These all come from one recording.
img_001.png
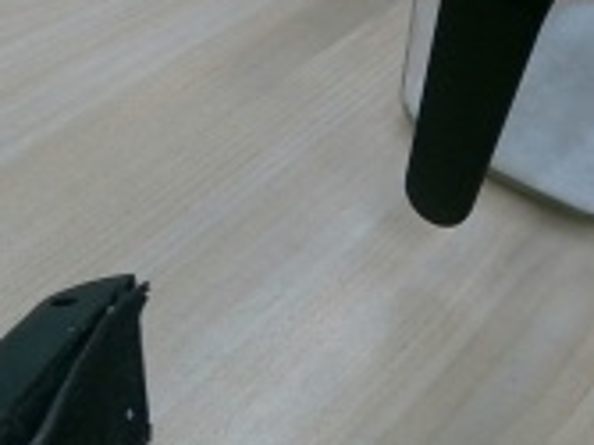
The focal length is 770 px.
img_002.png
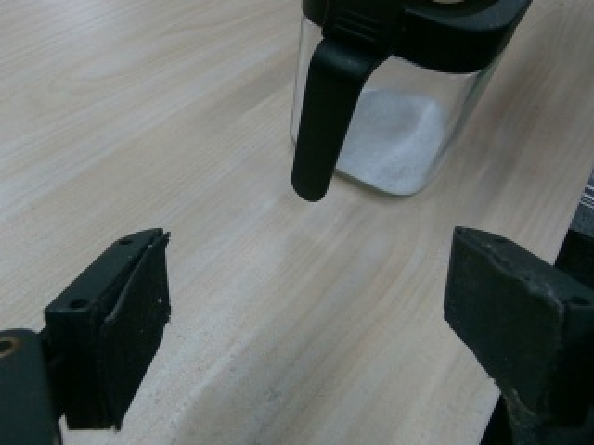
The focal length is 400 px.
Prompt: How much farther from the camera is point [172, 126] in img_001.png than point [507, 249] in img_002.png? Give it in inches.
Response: 4.8

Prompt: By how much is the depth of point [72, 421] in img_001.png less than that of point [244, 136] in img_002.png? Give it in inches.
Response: 5.3

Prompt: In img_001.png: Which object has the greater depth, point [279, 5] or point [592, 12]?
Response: point [279, 5]

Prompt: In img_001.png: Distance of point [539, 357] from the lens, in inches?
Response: 6.4

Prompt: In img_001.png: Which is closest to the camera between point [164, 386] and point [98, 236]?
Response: point [164, 386]

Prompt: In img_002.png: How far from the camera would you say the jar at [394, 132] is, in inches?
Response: 6.3

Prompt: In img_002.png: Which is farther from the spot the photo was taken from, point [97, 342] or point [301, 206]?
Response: point [301, 206]

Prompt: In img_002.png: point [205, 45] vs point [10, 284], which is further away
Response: point [205, 45]

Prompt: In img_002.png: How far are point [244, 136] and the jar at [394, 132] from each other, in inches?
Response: 3.2

